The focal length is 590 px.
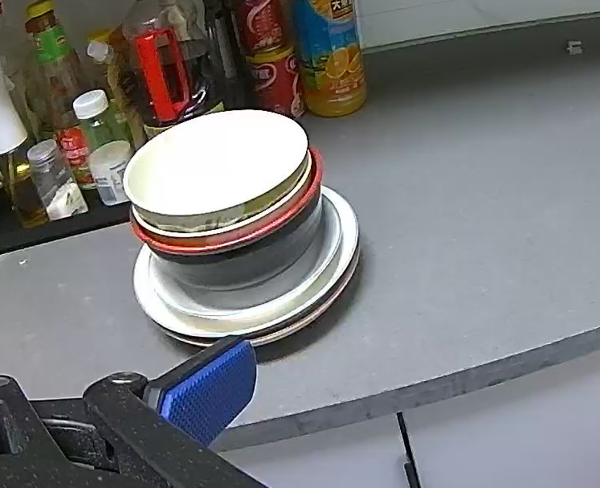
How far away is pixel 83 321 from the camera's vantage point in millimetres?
551

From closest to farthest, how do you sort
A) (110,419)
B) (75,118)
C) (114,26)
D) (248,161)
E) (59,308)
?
(110,419) < (248,161) < (59,308) < (75,118) < (114,26)

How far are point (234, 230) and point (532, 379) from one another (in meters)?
0.261

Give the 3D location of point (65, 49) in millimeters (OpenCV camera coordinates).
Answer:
(-276, -208, 610)

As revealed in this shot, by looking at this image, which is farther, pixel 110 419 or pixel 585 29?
pixel 585 29

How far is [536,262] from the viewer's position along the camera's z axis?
0.477 metres

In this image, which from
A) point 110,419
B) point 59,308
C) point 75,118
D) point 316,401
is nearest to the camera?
point 110,419

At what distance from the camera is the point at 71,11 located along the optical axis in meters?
0.699

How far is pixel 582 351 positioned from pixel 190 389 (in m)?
0.398

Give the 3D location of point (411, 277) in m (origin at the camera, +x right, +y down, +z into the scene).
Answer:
(0.095, 0.029, 0.500)

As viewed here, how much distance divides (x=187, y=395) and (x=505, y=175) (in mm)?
532

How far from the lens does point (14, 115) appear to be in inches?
24.22

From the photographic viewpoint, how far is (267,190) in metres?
0.416

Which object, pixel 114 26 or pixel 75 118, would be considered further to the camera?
pixel 114 26

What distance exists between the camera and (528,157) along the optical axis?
59.1 centimetres

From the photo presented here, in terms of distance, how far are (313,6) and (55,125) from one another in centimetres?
33.4

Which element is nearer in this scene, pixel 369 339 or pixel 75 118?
pixel 369 339

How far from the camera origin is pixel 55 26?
1.948ft

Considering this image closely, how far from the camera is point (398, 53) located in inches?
30.41

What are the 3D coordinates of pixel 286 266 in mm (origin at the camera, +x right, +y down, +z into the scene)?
(-11, 18, 464)

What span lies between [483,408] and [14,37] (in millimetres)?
683

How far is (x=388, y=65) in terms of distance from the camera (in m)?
0.782

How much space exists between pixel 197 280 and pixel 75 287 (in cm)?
21.2
